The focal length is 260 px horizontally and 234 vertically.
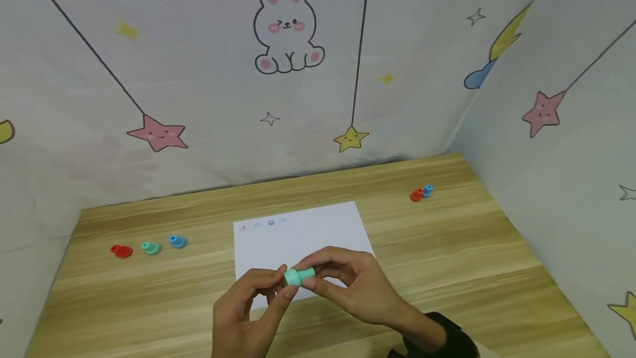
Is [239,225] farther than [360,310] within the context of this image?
Yes

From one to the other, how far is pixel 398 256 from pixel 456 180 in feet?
0.940

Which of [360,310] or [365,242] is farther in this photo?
[365,242]

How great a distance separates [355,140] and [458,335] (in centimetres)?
45.8

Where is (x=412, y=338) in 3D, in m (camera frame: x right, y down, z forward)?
(0.115, 0.215, 0.314)

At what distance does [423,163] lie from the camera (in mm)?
703

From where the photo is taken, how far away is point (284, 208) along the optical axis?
0.624 metres

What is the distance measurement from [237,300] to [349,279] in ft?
0.498

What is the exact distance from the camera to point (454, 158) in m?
0.721

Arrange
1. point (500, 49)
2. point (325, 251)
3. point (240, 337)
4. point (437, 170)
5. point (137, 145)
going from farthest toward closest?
point (437, 170)
point (137, 145)
point (500, 49)
point (325, 251)
point (240, 337)

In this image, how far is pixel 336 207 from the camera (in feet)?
2.060

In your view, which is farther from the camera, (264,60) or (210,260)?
(210,260)

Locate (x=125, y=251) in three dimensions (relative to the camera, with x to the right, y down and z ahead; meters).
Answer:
(-0.410, 0.172, 0.546)

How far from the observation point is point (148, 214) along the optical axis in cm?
60.1

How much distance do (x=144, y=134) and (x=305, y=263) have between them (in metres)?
0.417

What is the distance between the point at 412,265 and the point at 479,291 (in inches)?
5.09

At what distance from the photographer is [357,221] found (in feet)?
1.977

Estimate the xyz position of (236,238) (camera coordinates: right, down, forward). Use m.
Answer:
(-0.183, 0.150, 0.580)

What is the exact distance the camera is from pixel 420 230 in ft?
1.947

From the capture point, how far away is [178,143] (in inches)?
20.76

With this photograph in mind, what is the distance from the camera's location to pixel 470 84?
52.1cm

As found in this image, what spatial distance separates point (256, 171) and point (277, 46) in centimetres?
33.6

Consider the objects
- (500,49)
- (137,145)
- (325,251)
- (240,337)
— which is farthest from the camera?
(137,145)
